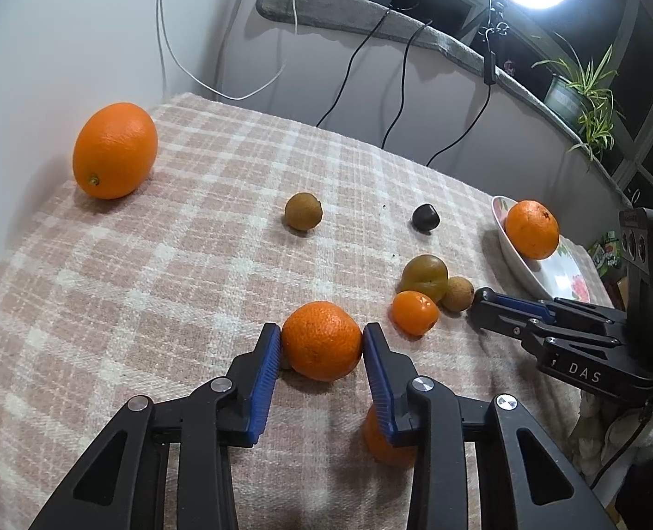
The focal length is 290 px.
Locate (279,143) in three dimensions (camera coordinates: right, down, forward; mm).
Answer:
(-46, -119, 260)

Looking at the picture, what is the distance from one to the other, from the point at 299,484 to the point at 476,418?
0.076 meters

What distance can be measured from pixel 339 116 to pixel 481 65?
290 mm

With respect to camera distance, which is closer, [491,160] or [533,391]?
[533,391]

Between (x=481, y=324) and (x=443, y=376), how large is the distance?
5.6 cm

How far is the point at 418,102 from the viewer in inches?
17.24

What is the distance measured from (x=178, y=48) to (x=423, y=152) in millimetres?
470

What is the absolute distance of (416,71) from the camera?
0.392m

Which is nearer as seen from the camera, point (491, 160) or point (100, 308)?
point (100, 308)

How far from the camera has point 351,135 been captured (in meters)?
0.501

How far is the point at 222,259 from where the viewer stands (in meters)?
0.155

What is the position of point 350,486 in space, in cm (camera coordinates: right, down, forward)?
(1.1, 9.7, 9.6)

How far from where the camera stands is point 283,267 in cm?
16.6

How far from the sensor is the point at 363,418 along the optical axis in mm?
121

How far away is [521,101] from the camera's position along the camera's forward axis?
1.299 ft

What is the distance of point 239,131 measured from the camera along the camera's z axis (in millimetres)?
255

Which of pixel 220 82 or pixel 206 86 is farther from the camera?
pixel 220 82

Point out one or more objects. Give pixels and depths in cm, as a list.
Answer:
- tangerine (322,340): 10.9 cm
- checked cloth (142,298): 12.1 cm
